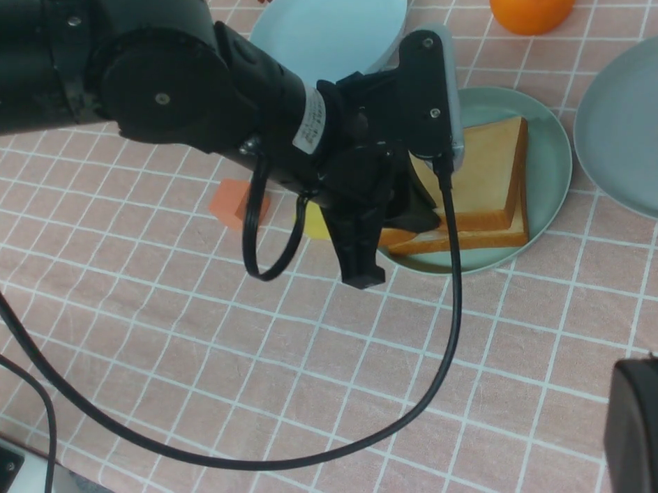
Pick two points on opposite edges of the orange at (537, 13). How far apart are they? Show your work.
Actual span ≈ 6.8 cm
Opposite edges: (493, 13), (569, 13)
Apparent span = 569 - 493 = 76 px
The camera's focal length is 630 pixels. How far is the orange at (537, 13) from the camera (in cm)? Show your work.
Depth = focal length * actual span / apparent span = 630 * 6.8 / 76 = 56.4 cm
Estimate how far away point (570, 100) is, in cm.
55.0
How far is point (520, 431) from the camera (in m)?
0.44
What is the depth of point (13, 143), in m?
0.82
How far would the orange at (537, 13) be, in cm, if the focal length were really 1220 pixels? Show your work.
Depth = focal length * actual span / apparent span = 1220 * 6.8 / 76 = 109.2 cm
